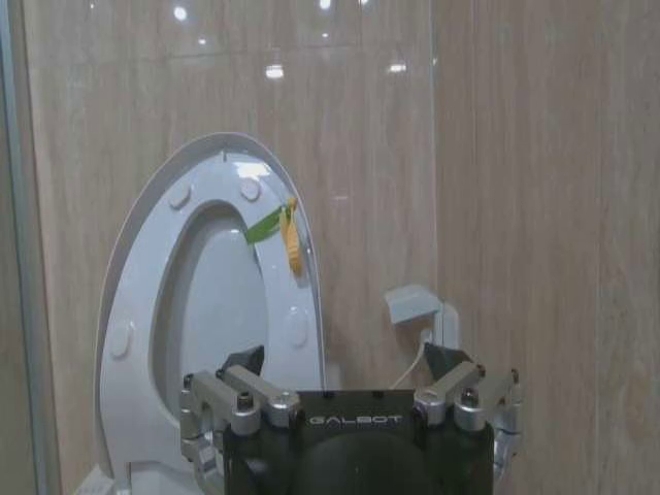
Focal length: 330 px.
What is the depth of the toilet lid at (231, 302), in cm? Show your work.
Physical span ≈ 38.1 cm
Endpoints: (100, 308), (318, 299)
Span in the image = √((318 - 100)² + (308 - 299)²) = 218 px
Depth = focal length · physical span / span in the image = 330 · 38.1 / 218 = 57.7 cm
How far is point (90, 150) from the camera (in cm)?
88.5
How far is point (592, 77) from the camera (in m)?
0.374
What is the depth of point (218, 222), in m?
0.637
